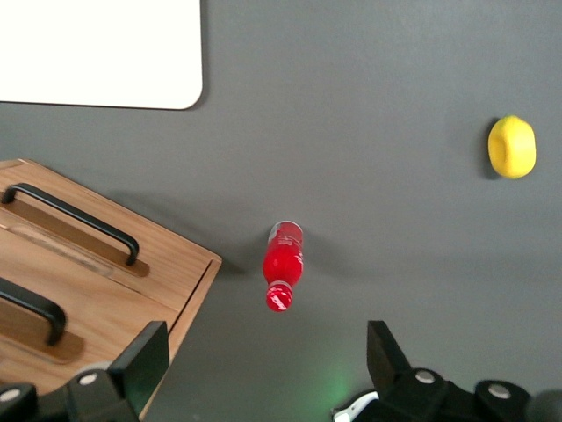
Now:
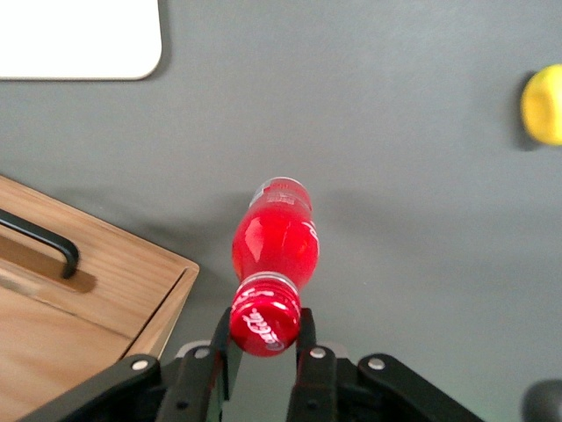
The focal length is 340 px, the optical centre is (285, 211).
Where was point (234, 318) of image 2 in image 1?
[267, 298]
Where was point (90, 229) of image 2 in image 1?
[138, 225]
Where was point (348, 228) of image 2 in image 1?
[343, 233]
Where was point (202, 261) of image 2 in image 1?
[224, 254]
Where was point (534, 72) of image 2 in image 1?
[498, 119]
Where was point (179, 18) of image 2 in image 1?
[217, 64]
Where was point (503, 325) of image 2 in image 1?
[467, 318]
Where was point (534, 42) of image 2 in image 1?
[498, 95]
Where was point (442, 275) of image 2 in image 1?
[418, 275]
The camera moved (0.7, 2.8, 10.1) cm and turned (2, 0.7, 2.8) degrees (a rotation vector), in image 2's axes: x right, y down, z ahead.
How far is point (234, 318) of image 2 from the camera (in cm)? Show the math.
Match in image 1: (267, 298)
Lens distortion: small
With the camera's turn undone = (267, 298) rotated by (-2, -0.7, -2.8) degrees = (267, 312)
Disparity in x = 267 - 234 = 33 px
Pixels from centre = 267 - 285 = -18 px
Depth = (focal length · move right - pixels from centre · move ahead) / disparity = (340 · 0.7 - (-18) · 10.1) / 33 = (238 - (-181.8)) / 33 = 419.8 / 33 = 12.7 cm
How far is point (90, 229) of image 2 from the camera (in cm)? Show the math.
Match in image 1: (138, 225)
Lens distortion: small
With the camera's turn undone = (138, 225) rotated by (-2, -0.7, -2.8) degrees = (134, 244)
Disparity in x = 134 - 90 = 44 px
Pixels from centre = 134 - 285 = -151 px
Depth = (focal length · move right - pixels from centre · move ahead) / disparity = (340 · 0.7 - (-151) · 10.1) / 44 = (238 - (-1525.1)) / 44 = 1763.1 / 44 = 40.1 cm
